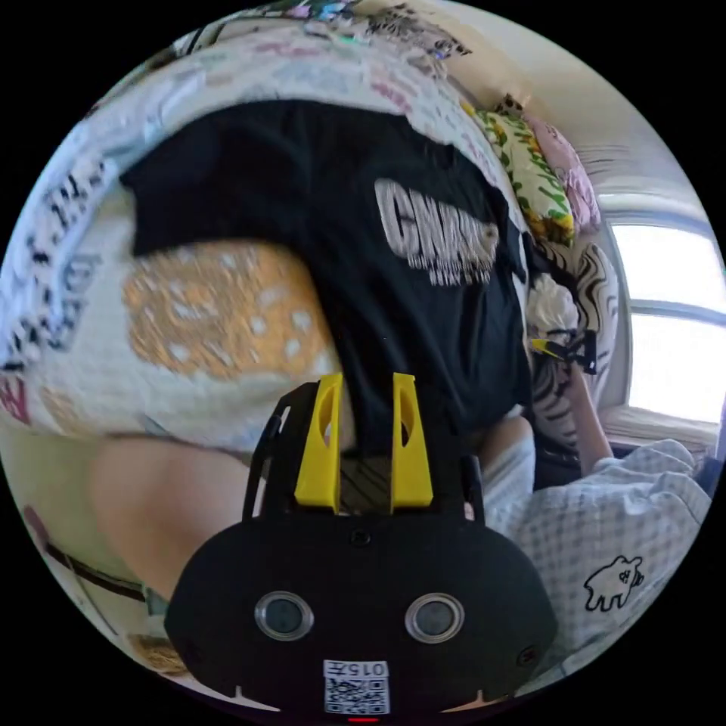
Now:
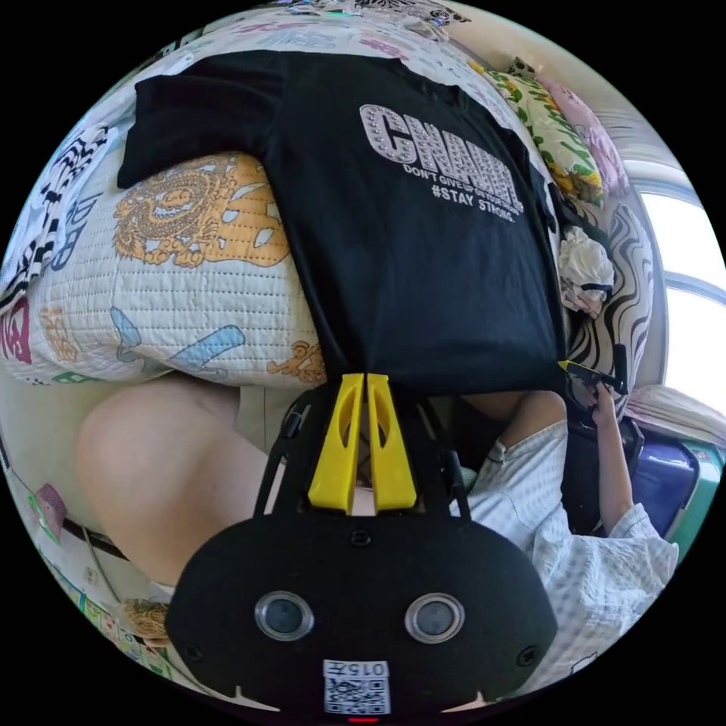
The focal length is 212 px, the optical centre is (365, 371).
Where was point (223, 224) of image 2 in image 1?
[253, 335]
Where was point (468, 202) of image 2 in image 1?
[457, 282]
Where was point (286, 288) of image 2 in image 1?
hidden
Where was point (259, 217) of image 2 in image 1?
[287, 329]
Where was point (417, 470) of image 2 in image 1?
on the gripper
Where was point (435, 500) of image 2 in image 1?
on the gripper
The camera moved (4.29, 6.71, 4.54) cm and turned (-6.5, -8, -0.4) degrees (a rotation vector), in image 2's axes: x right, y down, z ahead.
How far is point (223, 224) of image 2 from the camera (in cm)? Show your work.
Same point in image 1: (253, 335)
Lens distortion: too large to triangulate
Depth ~ 11.9 cm
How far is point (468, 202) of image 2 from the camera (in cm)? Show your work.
Same point in image 1: (457, 282)
Lens distortion: too large to triangulate
Depth ~ 21.2 cm
